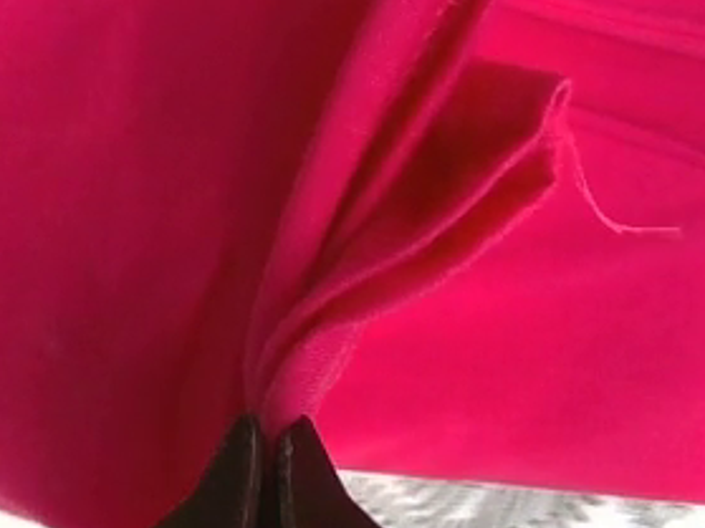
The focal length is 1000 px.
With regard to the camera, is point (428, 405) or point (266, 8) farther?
point (428, 405)

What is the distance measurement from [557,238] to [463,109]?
8.6cm

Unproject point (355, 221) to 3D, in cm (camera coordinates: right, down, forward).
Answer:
(0.0, -0.7, 15.9)

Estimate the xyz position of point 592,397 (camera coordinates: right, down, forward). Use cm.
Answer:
(6.1, 3.4, 25.6)

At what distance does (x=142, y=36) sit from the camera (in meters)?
0.185

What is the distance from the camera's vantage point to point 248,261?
180 millimetres

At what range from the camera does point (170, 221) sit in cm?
18.6

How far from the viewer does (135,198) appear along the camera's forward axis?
18.7 cm

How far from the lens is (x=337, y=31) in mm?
173

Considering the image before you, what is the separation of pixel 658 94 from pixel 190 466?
0.141 meters

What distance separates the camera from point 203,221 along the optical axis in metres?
0.184

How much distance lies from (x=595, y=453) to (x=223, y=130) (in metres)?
0.139

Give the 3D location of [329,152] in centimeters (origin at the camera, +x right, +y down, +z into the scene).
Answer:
(-0.4, -1.7, 15.6)

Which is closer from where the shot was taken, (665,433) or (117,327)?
(117,327)

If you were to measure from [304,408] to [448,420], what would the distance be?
0.323 feet

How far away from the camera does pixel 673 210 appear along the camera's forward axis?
249mm

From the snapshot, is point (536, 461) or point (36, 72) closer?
point (36, 72)

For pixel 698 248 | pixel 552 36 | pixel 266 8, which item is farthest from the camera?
pixel 698 248

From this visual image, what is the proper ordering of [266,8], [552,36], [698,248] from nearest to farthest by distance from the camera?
[266,8], [552,36], [698,248]

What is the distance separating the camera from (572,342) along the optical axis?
250mm

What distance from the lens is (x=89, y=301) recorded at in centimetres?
18.8

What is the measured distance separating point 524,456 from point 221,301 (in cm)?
10.8
